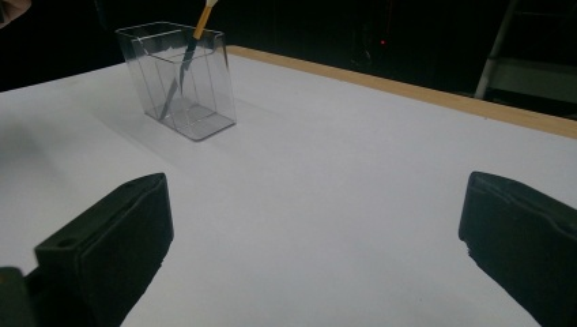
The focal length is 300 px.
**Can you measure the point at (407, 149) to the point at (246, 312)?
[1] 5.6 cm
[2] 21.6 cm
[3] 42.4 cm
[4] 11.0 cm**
[2] 21.6 cm

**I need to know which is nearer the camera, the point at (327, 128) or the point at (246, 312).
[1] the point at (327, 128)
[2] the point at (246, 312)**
[2] the point at (246, 312)

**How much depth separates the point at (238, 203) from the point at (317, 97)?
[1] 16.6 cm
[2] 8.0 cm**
[1] 16.6 cm

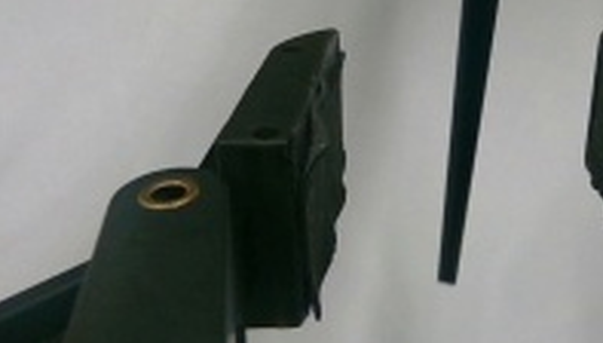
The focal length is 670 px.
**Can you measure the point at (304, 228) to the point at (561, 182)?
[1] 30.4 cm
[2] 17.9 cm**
[2] 17.9 cm

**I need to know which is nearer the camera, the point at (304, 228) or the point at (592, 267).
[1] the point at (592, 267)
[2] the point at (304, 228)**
[2] the point at (304, 228)

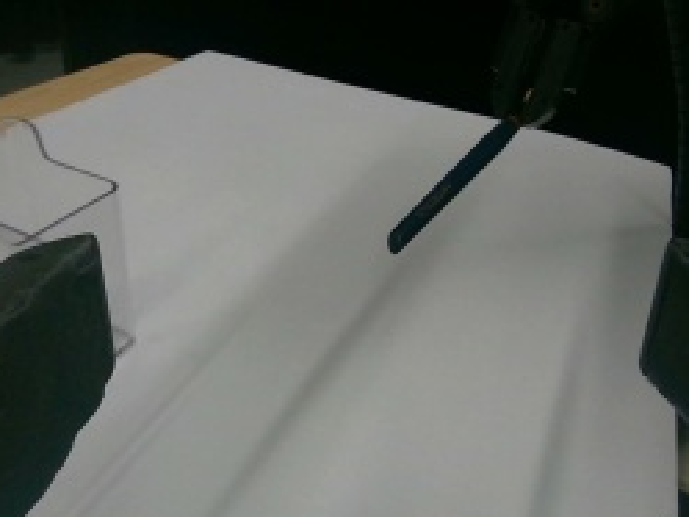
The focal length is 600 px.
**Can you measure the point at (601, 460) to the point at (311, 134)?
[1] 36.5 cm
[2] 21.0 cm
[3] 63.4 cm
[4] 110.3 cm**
[1] 36.5 cm

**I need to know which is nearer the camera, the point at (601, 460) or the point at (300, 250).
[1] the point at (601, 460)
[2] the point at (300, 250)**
[1] the point at (601, 460)

